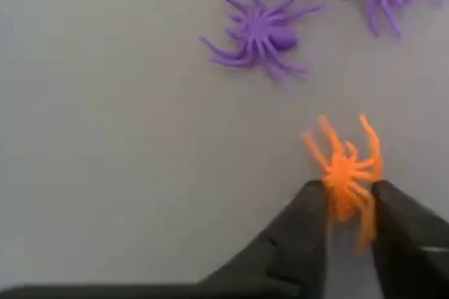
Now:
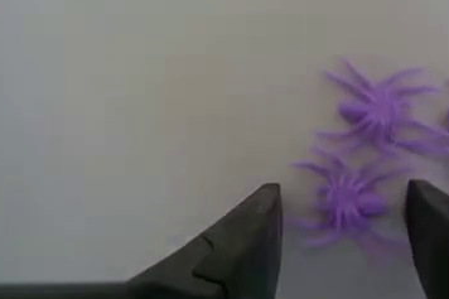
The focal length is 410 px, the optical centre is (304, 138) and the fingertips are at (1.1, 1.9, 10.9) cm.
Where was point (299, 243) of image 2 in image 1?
[215, 64]
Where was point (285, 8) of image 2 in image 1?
out of view
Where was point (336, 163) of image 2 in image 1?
out of view
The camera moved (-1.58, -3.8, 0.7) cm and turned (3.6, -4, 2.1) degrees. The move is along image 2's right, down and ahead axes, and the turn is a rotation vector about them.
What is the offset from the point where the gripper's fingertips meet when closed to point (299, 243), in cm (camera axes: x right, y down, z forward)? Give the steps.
Same point in image 1: (215, 64)
Lens distortion: small
Without the rotation = (215, 64) rotated by (-3.6, 4, -2.1) degrees = (243, 94)
Parallax in y = 94 − 243 = -149 px
Pixels from centre = 94 − 138 = -44 px
Depth = (focal length × move down − pixels from centre × move ahead) ÷ parallax = (410 × (-3.8) − (-44) × 0.7) ÷ (-149) = (-1558 − (-30.8)) ÷ (-149) = -1527.2 ÷ (-149) = 10.2 cm
Right of the camera = (x − centre x) × depth ÷ focal length = (299 − 304) × 10.2 ÷ 410 = -0.1 cm
Down from the camera = (y − centre y) × depth ÷ focal length = (243 − 138) × 10.2 ÷ 410 = 2.6 cm
Offset = (right, down, depth) − fingertips = (-0.1, 2.6, 10.2) − (1.1, 1.9, 10.9) = (-1.2, 0.7, -0.7) cm
Between the fingers? yes
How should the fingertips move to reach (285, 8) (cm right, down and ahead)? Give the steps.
Same point in image 1: out of view, so can't triangulate
Estimated depth ≈ 12.1 cm
Right of the camera = (x − centre x) × depth ÷ focal length = (285 − 304) × 12.1 ÷ 410 = -0.6 cm
Down from the camera = (y − centre y) × depth ÷ focal length = (8 − 138) × 12.1 ÷ 410 = -3.8 cm
Offset = (right, down, depth) − fingertips = (-0.6, -3.8, 12.1) − (1.1, 1.9, 10.9) = (-1.7, -5.7, 1.2) cm
Between the fingers? no
